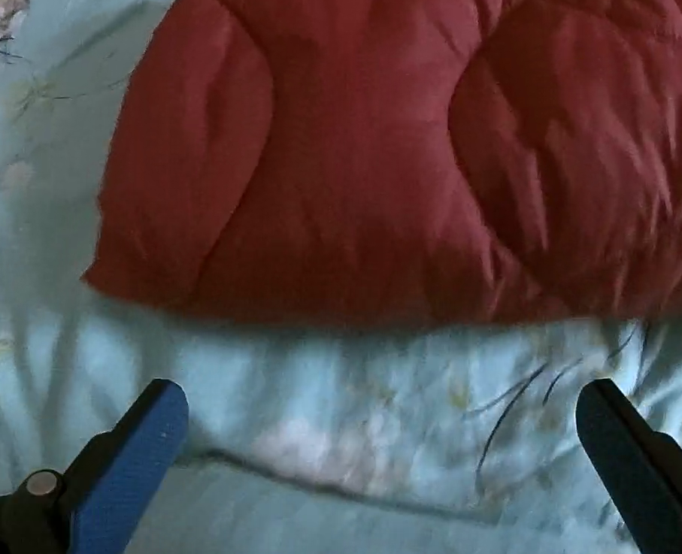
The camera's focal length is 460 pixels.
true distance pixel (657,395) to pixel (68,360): 290 millimetres
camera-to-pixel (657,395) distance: 173 millimetres
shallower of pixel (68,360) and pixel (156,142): Pixel (156,142)
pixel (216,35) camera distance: 174 millimetres
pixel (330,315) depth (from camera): 163 millimetres
